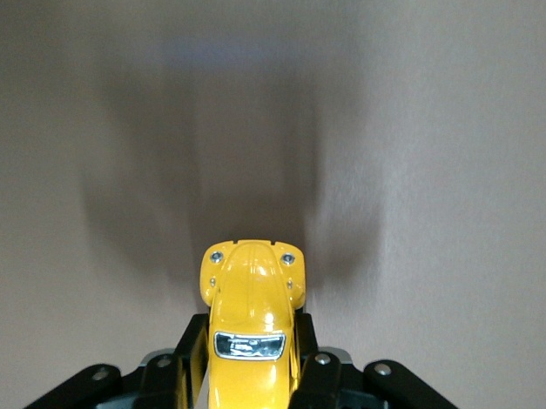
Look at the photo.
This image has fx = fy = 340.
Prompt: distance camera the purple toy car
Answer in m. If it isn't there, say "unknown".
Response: unknown

Prompt: camera to pixel [50, 319] distance pls
Answer in m.
Response: approximately 0.18 metres

Prompt: Give a pixel on the yellow beetle car, and its distance along the optical axis in m. If it isn't there, say "unknown".
Response: [251, 331], 0.13 metres

Prompt: At what distance from the camera does pixel [177, 171] appear, in m?
Response: approximately 0.16 metres

